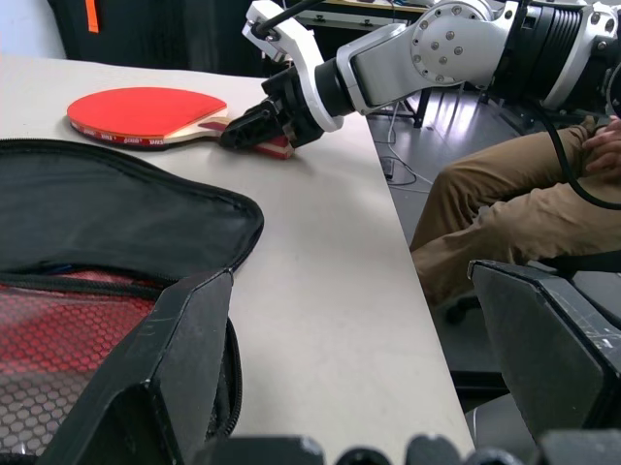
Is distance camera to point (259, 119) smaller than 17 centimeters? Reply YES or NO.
NO
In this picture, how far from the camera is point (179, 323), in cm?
about 6.8 centimeters
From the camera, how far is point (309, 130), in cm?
about 33.6 centimeters
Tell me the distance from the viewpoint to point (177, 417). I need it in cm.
about 6.3 centimeters
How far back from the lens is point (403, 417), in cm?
about 16.7 centimeters
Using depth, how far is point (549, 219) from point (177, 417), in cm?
about 84.7 centimeters
